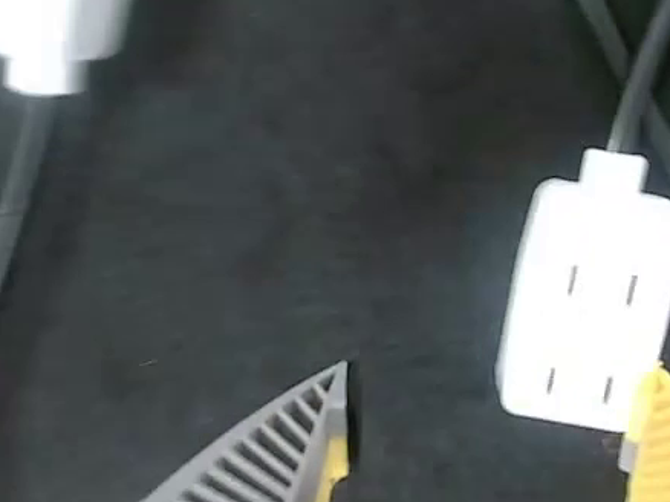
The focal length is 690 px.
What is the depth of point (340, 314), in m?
0.166
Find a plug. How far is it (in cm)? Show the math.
Position in the image: (597, 271)
Edge pixels: (569, 422), (618, 153)
Size in the image = √((618 − 569)² + (422 − 153)²) = 273 px
Actual size ≈ 5.7 cm
Distance = focal length × actual size ÷ size in the image = 690 × 5.7 ÷ 273 = 14.4 cm
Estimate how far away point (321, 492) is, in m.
0.108
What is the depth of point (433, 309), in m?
0.164
